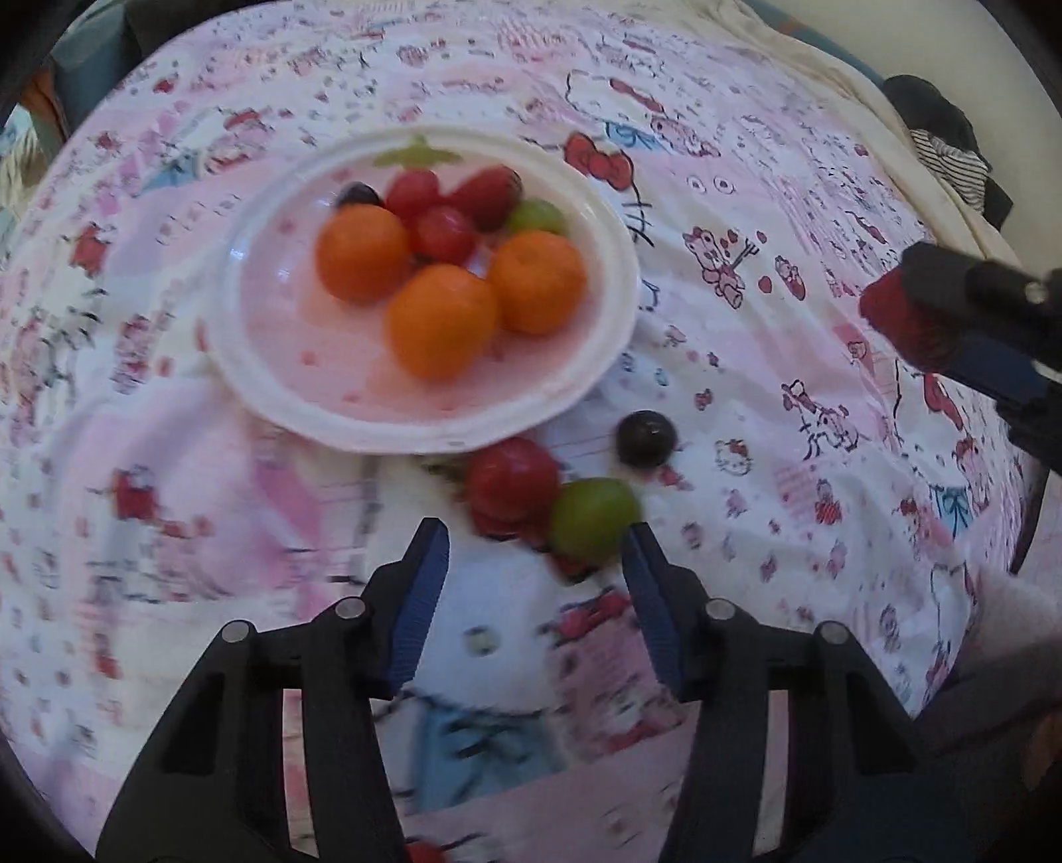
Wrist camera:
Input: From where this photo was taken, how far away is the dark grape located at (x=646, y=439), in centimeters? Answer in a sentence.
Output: From where the picture was taken, the dark grape located at (x=646, y=439) is about 16 cm away.
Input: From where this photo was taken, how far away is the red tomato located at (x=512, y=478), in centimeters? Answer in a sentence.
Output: From where the picture was taken, the red tomato located at (x=512, y=478) is about 13 cm away.
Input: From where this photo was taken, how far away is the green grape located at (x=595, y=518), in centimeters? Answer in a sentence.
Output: From where the picture was taken, the green grape located at (x=595, y=518) is about 13 cm away.
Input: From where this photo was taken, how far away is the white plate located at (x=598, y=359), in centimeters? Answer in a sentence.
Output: From where the picture was taken, the white plate located at (x=598, y=359) is about 15 cm away.
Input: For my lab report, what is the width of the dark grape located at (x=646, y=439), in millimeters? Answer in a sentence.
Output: Measured across, the dark grape located at (x=646, y=439) comes to 25 mm.
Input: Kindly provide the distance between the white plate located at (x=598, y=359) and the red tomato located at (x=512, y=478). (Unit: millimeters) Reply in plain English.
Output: Straight-line distance, the white plate located at (x=598, y=359) to the red tomato located at (x=512, y=478): 58 mm.
